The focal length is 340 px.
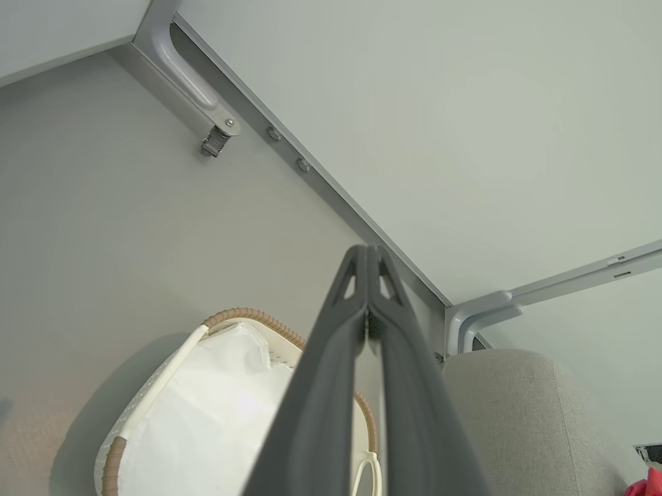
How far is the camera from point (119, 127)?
1.790ft

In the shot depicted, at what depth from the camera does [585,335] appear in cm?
86.8

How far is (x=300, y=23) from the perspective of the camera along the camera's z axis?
0.560 metres

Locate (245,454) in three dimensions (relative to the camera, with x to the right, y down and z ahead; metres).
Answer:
(-0.106, 0.261, 0.437)

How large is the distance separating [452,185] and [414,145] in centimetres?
11.9

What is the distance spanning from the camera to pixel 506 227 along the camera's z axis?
71.1 cm

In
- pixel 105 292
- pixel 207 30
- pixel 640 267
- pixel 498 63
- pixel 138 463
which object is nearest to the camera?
pixel 138 463

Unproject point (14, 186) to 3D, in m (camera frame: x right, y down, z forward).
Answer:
(-0.390, -0.076, 0.425)

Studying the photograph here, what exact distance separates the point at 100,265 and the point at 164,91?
1.164 feet

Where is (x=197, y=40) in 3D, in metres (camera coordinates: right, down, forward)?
(-0.252, -0.395, 0.634)

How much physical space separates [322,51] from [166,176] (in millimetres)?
344

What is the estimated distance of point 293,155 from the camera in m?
0.815

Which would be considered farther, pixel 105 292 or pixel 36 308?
pixel 105 292

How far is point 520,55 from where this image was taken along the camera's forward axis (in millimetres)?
491

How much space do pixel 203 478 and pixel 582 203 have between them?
768 mm

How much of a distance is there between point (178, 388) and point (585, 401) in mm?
656

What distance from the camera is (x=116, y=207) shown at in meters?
0.499

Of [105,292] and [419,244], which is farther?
[419,244]

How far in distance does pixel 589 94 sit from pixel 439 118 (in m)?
0.240

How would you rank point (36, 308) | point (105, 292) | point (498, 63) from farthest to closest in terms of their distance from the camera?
1. point (498, 63)
2. point (105, 292)
3. point (36, 308)

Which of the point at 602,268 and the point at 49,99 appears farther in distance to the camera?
the point at 602,268

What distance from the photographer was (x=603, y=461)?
49.1cm

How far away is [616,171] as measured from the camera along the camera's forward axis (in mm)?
561
